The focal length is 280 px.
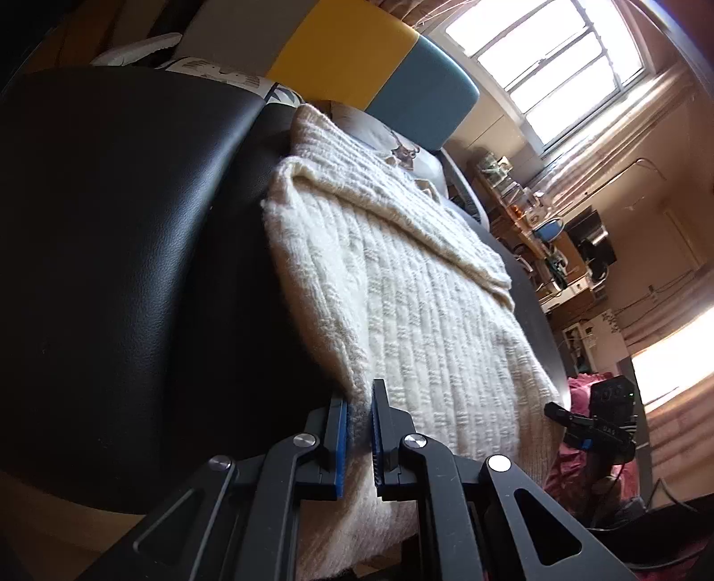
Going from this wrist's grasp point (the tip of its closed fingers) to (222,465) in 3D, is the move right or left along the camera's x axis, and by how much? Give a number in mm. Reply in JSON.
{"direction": "left", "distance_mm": 39}

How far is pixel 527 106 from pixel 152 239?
181.6 cm

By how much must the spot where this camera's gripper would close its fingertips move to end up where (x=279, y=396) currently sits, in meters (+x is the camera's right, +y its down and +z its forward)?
(-0.048, 0.017, 0.029)

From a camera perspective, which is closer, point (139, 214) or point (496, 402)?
point (139, 214)

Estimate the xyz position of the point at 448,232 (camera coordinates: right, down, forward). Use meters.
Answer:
(0.136, -0.118, 0.381)

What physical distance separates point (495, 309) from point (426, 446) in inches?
14.86

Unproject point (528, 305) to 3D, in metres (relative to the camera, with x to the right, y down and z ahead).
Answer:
(0.446, -0.017, 0.614)

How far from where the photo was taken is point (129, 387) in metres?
0.107

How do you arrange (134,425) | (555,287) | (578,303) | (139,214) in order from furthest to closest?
(578,303) → (555,287) → (139,214) → (134,425)

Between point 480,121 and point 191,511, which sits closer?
point 191,511

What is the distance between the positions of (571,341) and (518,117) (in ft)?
6.984

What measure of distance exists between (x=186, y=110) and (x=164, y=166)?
0.138m

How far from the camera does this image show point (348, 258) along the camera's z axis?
0.231 meters

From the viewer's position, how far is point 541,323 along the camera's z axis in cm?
64.0

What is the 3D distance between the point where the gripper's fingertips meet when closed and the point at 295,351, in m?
0.066

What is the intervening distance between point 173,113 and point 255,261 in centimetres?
25.4

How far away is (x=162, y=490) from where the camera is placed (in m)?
0.093

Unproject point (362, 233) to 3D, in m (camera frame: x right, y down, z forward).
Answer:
(0.006, -0.077, 0.262)

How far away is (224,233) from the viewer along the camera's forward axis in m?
0.191

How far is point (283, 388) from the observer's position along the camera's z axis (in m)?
0.164

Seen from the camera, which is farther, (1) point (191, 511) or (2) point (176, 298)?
(2) point (176, 298)

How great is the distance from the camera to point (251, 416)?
0.144 meters

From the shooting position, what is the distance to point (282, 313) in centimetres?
19.0

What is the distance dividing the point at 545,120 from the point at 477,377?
5.923 feet

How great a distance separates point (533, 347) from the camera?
1.657 ft

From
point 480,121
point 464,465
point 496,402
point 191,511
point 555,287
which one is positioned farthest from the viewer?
point 555,287

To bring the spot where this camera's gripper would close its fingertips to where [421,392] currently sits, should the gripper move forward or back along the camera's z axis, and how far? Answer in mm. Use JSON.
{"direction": "forward", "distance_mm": 80}
